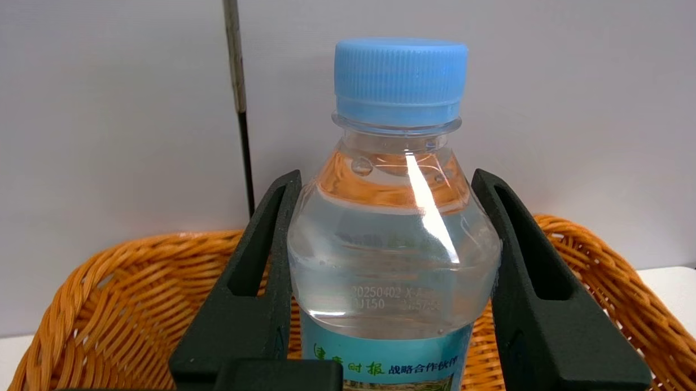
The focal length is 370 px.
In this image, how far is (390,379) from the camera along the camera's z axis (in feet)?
0.311

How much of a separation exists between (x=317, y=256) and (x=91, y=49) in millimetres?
125

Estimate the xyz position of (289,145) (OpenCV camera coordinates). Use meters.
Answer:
(-0.029, -0.025, 0.183)

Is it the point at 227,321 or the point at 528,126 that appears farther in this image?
the point at 528,126

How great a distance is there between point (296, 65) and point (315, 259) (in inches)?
3.89

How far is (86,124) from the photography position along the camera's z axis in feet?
0.523

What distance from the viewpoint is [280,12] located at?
142 millimetres

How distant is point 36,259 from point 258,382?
0.213 meters

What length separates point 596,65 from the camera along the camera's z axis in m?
0.187

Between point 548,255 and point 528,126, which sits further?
point 528,126

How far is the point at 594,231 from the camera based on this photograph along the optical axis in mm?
286

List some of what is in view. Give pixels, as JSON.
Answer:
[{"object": "water bottle", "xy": [394, 231]}]

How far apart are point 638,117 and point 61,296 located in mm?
325

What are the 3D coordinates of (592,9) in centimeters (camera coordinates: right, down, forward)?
(11.3, -8.6, 16.7)

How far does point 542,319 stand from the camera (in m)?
0.075

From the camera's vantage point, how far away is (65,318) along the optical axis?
6.36 inches

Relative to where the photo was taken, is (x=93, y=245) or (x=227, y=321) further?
(x=93, y=245)

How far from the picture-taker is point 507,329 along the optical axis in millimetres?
91
